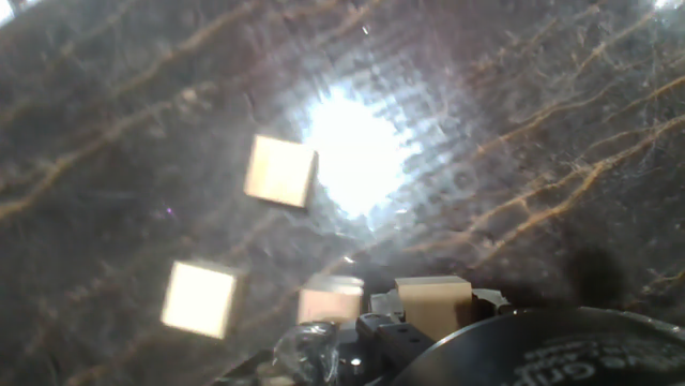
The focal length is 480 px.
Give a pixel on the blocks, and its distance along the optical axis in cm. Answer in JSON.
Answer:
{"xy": [280, 171], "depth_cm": 23.9}

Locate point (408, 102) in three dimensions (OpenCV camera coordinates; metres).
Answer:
(0.032, -0.052, 0.267)

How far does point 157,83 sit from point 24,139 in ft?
0.271

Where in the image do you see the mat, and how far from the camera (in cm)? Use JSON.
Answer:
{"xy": [514, 118], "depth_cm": 26.4}

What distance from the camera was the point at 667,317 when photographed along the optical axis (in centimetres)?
25.7

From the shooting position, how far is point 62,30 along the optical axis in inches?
10.91

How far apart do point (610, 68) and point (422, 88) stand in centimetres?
10.2

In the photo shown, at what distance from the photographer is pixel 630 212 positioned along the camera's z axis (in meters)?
0.260

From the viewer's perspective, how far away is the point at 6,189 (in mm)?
274

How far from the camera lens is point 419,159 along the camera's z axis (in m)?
0.266

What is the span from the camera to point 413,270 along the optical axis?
0.263 m

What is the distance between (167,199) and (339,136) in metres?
0.102

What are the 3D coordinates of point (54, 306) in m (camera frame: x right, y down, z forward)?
(-0.164, 0.061, 0.269)

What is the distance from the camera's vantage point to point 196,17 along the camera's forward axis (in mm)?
274

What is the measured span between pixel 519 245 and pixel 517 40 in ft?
0.365

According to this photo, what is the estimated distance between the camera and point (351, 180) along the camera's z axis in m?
0.267
